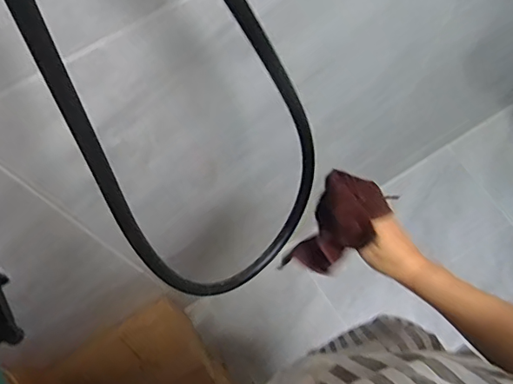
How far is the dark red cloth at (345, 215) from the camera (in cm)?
61.8
